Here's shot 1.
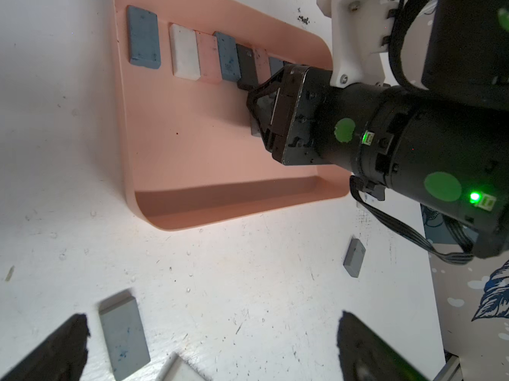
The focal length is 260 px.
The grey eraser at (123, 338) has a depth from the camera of 6.6in.
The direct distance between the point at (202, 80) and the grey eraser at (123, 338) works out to 8.4in.
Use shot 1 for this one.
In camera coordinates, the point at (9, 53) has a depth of 5.5in.
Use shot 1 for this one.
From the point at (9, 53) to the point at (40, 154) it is 2.6in.
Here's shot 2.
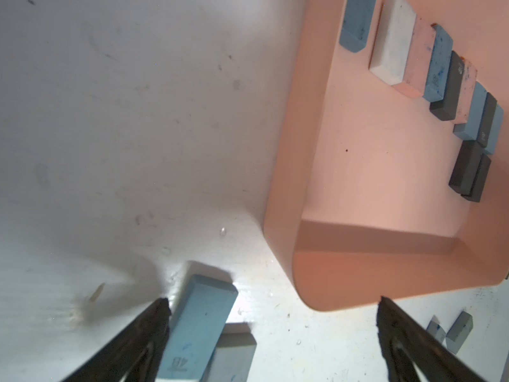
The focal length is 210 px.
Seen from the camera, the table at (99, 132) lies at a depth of 3.5in.
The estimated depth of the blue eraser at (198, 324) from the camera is 4.3in.
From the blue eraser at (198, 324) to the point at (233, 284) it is 0.9in.
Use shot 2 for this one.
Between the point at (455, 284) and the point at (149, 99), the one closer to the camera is the point at (149, 99).
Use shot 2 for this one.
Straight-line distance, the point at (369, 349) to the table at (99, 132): 9.7in.
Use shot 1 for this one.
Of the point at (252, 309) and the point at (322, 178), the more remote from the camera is the point at (322, 178).
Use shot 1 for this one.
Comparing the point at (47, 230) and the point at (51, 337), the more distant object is the point at (47, 230).
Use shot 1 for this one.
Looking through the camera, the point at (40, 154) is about 5.9in away.
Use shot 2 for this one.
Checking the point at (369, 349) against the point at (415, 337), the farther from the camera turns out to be the point at (369, 349).
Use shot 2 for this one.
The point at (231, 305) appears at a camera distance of 4.5in.
